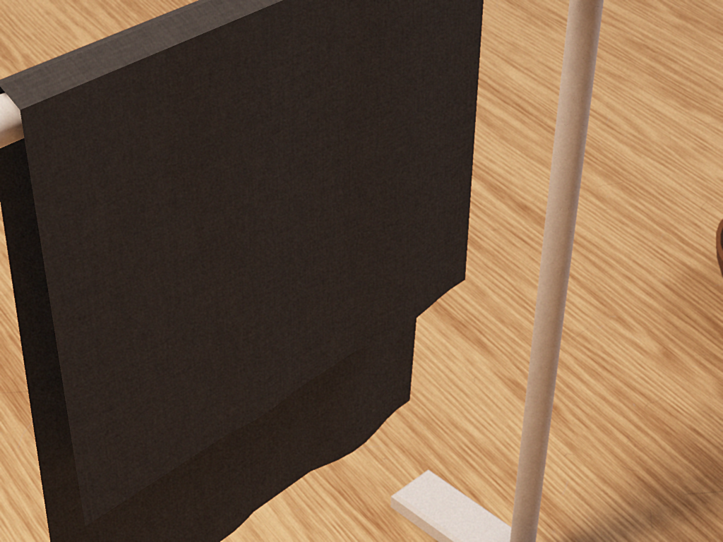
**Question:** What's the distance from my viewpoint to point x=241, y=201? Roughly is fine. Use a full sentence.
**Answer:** Measured from the camera, point x=241, y=201 is 19 inches away.

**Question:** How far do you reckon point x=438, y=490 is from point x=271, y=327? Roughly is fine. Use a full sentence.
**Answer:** The distance separating point x=438, y=490 and point x=271, y=327 is roughly 13 inches.

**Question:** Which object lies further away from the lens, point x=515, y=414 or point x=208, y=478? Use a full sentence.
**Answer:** Looking at point x=515, y=414 and point x=208, y=478, the one further back is point x=515, y=414.

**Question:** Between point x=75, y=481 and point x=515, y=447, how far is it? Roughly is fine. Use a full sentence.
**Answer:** Point x=75, y=481 lies at a distance from point x=515, y=447 of about 16 inches.

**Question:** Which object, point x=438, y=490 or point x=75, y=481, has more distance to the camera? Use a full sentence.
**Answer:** Between point x=438, y=490 and point x=75, y=481, the one lying at greater depth is point x=438, y=490.

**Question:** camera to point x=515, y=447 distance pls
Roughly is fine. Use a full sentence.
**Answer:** The camera is separated from point x=515, y=447 by 34 inches.

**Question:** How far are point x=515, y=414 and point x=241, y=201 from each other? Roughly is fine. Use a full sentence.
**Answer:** The distance of point x=515, y=414 from point x=241, y=201 is about 18 inches.

